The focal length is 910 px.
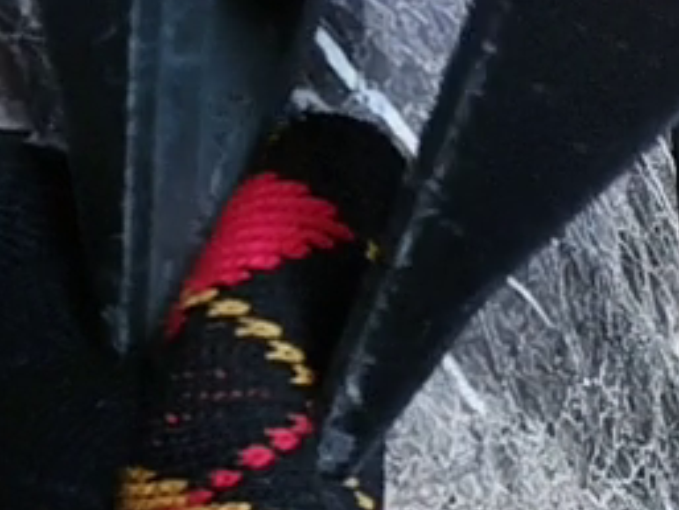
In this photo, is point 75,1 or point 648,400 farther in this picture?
point 648,400

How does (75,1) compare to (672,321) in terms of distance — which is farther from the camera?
(672,321)

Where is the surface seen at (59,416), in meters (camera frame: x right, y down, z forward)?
(-0.028, 0.017, 0.088)

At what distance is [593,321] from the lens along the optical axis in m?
0.211

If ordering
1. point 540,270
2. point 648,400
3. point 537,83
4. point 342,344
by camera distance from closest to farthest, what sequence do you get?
point 537,83 < point 342,344 < point 540,270 < point 648,400

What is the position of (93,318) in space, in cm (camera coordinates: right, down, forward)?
(-2.6, 0.7, 9.4)

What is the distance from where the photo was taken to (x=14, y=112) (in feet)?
0.365

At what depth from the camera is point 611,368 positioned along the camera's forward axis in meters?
0.212

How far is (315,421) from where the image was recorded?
87mm

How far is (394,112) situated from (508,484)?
0.075 m

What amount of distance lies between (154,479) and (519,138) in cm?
4.7

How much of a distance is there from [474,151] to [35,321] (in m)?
0.052

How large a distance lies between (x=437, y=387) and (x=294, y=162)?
7.3 cm

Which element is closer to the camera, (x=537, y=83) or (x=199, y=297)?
(x=537, y=83)

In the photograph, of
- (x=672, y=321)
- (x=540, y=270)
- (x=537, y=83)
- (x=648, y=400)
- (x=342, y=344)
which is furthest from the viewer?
(x=672, y=321)

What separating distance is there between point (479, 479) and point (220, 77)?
0.328 ft

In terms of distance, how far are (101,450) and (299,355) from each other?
0.022 m

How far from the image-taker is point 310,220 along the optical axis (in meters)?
0.094

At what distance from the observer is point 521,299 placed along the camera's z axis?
0.188 m

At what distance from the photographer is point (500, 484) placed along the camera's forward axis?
16.5cm

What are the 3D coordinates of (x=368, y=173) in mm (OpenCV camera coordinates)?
(3, -9, 101)

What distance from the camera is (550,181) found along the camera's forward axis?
0.067 meters

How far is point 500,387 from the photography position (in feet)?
0.571
